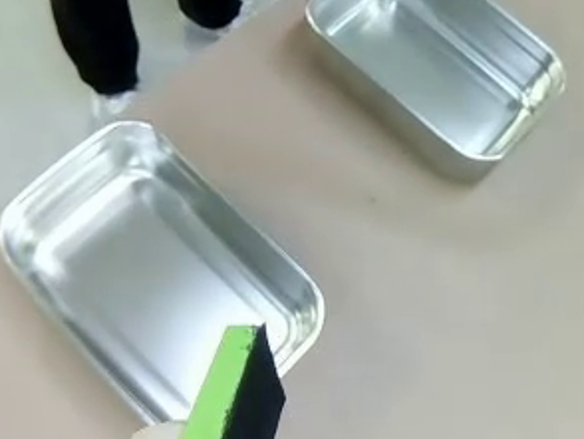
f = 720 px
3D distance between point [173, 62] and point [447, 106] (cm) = 109.7
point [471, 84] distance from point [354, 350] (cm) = 23.6
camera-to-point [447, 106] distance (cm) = 54.7
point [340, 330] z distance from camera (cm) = 47.5
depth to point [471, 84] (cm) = 55.7
